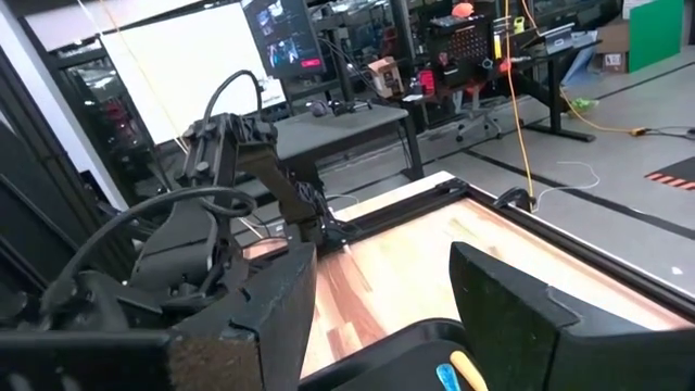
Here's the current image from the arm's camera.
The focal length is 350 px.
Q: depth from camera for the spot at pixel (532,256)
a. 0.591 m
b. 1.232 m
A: a
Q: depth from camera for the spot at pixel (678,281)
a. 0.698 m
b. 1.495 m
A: b
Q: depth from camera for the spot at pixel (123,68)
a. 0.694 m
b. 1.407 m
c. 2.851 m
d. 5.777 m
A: c
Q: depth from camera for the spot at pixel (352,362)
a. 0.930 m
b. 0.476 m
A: b
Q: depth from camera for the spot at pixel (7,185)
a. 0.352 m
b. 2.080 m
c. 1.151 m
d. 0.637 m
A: b
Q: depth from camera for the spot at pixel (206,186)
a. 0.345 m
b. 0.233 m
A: a
